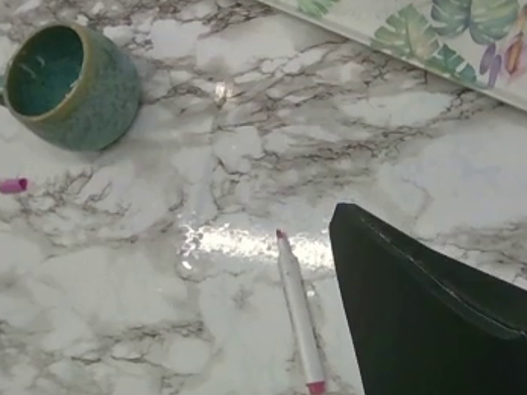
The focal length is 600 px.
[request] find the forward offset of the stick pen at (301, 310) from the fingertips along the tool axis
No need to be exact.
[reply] approx. 0.09m
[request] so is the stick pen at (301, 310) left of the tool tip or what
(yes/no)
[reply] no
